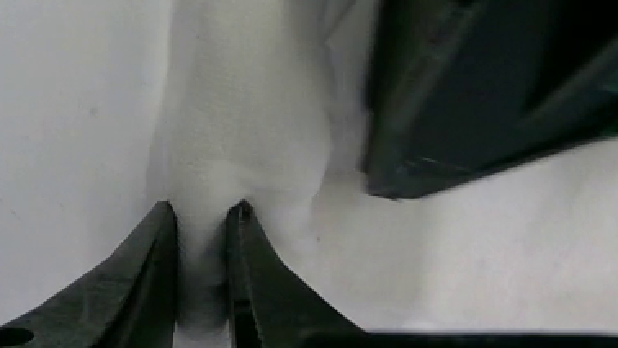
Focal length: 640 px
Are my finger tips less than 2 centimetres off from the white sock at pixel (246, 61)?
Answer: no
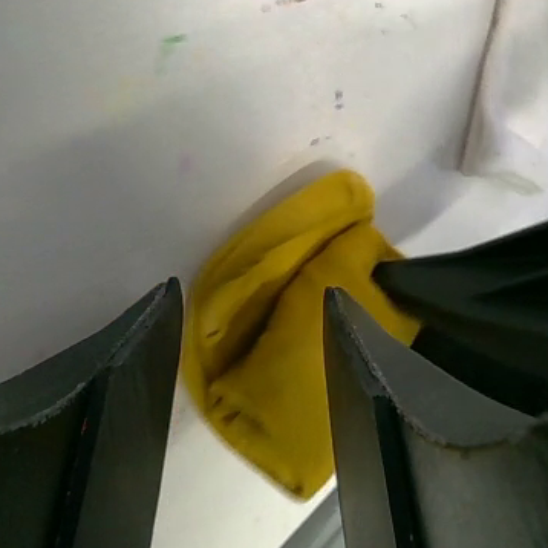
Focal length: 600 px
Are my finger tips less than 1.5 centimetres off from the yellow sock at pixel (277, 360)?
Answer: no
